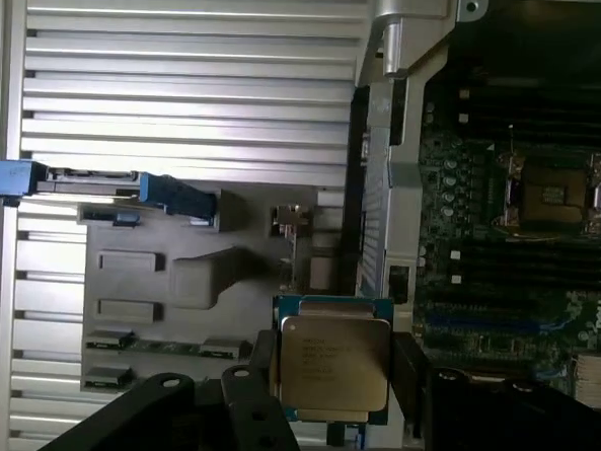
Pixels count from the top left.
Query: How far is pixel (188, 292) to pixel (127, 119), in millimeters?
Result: Approximately 232 millimeters.
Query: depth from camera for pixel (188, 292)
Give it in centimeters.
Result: It's 23.7 centimeters away.
